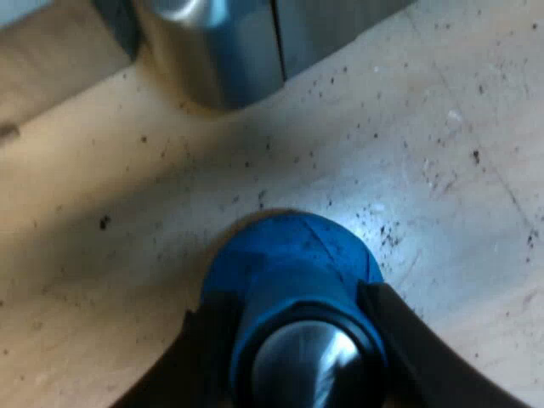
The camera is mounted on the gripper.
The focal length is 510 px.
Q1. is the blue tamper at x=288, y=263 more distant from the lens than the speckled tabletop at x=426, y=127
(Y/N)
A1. N

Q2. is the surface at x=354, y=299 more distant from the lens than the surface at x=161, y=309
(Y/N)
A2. N

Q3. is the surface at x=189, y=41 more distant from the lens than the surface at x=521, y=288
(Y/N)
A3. N

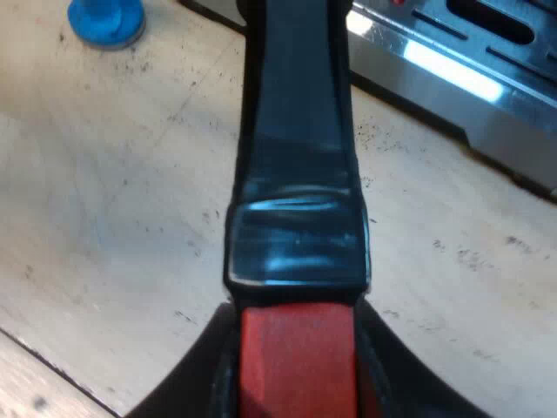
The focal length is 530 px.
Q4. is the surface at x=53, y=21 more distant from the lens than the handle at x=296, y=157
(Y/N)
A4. Y

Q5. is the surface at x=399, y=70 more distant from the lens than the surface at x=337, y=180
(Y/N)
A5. Y

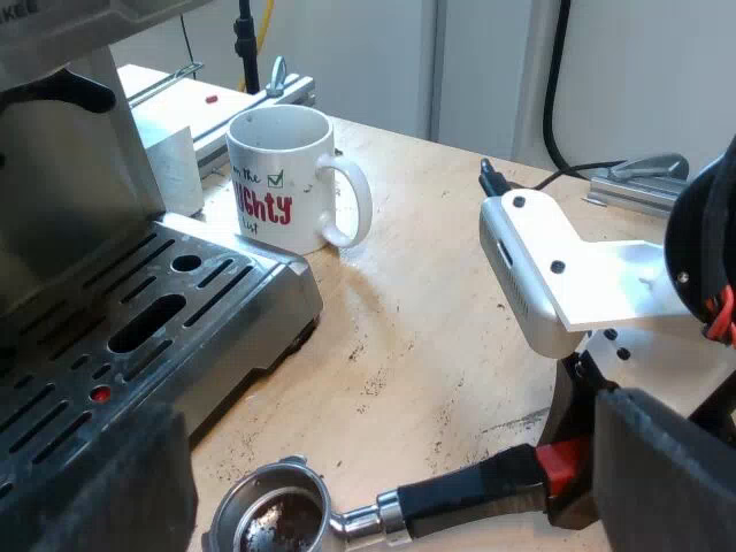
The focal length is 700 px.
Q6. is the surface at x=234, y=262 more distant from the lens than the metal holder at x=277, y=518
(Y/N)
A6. Y

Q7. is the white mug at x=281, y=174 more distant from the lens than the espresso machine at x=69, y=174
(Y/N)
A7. Y

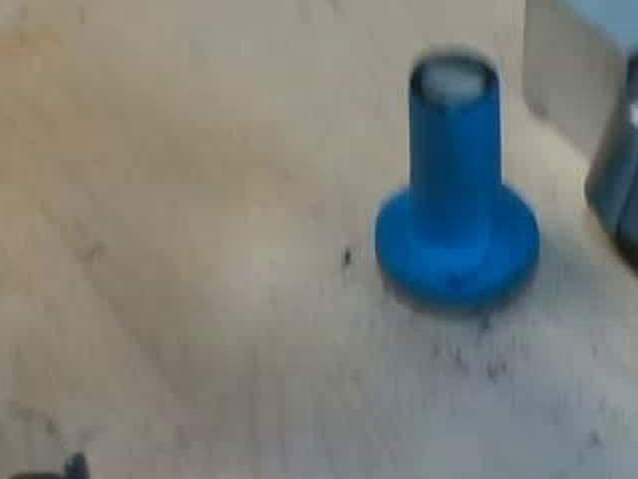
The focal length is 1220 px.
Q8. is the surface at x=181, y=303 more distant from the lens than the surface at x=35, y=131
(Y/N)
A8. N

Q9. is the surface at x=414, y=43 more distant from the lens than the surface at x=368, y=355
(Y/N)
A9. Y

